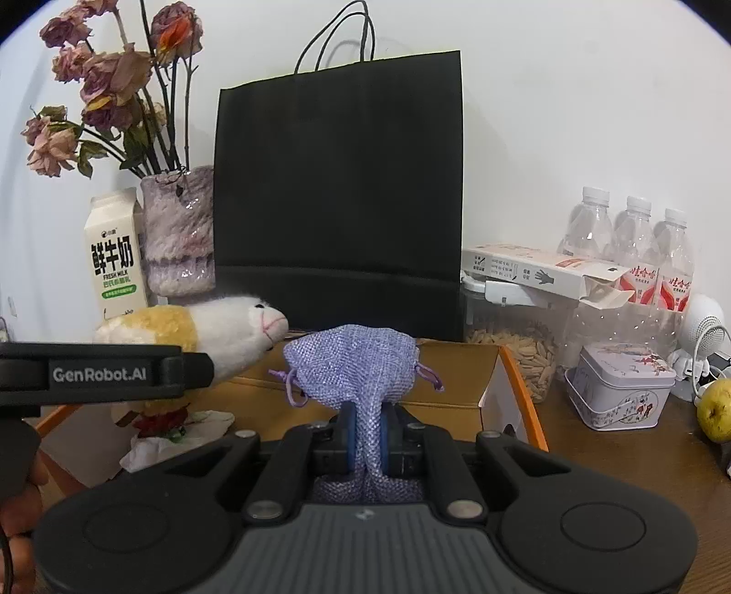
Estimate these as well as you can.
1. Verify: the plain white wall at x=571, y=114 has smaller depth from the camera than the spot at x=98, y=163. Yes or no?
Yes.
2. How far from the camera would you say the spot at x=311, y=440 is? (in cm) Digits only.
8.6
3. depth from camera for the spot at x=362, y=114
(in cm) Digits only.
24.6
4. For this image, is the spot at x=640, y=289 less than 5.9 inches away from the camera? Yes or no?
No.
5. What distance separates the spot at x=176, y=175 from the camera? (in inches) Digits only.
11.6
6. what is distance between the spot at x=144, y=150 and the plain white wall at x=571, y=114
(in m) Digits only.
0.501
